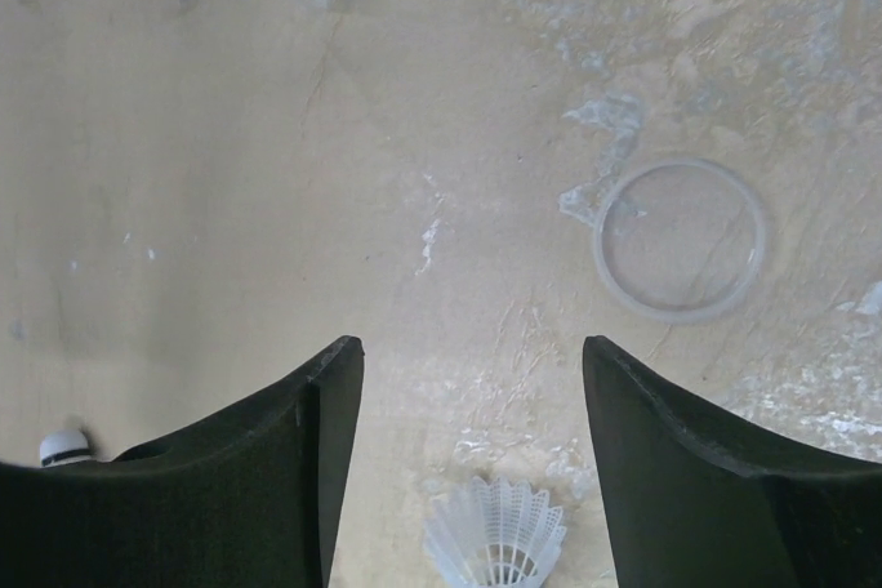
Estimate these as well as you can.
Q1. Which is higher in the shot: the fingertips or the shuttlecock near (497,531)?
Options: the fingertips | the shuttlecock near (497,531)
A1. the fingertips

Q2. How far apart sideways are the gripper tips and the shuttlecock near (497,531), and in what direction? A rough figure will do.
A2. right by 1cm

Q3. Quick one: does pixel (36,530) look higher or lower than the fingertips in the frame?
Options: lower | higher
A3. lower

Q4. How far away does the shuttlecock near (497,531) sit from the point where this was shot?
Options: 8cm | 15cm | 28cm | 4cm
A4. 28cm

